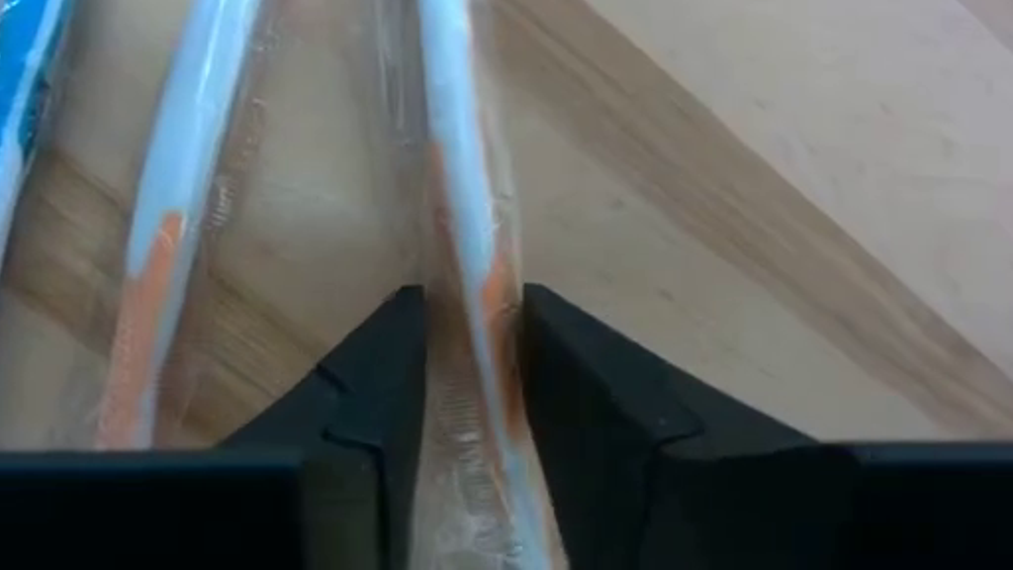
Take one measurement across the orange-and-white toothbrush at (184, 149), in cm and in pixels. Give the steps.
Actual size ≈ 1.1 cm
Endpoints: (152, 141), (217, 158)
Apparent size = √((217 - 152)² + (158 - 141)²) = 67 px
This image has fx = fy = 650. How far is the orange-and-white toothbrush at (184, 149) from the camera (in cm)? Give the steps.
Distance from the camera = focal length × actual size / apparent size = 650 × 1.1 / 67 = 10.7 cm
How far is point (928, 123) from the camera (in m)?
0.112
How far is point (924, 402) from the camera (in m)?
0.114
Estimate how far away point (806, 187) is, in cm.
11.1
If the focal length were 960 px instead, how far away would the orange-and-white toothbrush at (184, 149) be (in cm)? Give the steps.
Distance from the camera = focal length × actual size / apparent size = 960 × 1.1 / 67 = 15.8 cm
